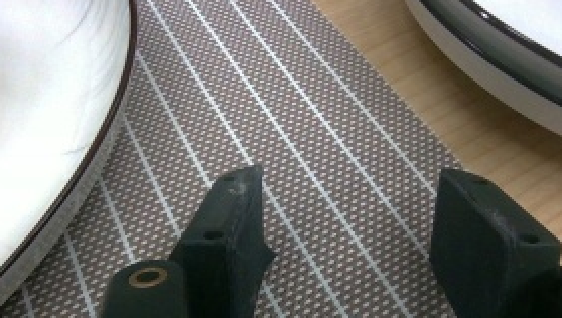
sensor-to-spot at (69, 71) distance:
5 in
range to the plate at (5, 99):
5 in
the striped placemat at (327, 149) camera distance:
5 in
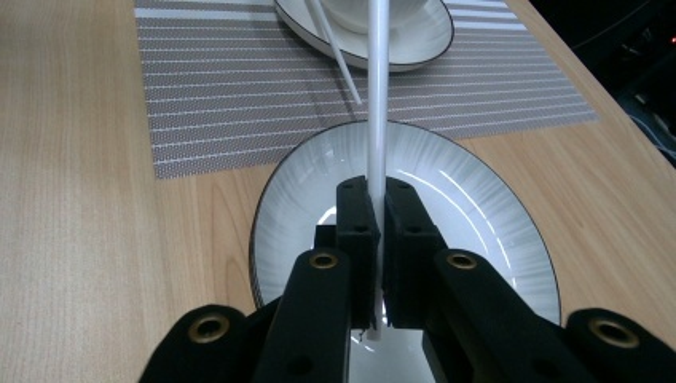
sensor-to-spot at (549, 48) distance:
17 in
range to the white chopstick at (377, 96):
4 in
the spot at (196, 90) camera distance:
10 in
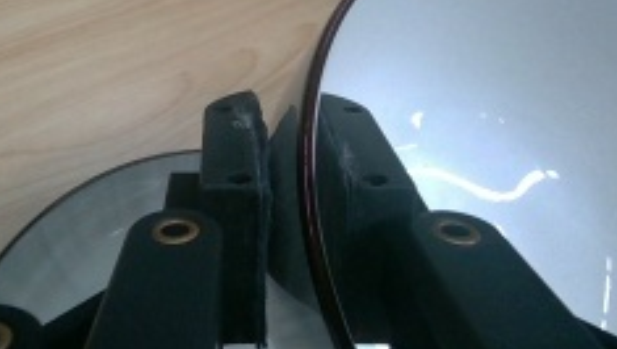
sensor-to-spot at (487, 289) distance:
3 in
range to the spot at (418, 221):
3 in
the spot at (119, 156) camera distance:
9 in
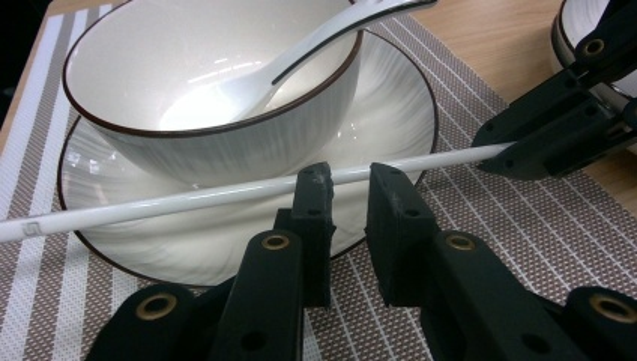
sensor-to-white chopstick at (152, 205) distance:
4 in
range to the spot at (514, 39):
9 in
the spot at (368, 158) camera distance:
7 in
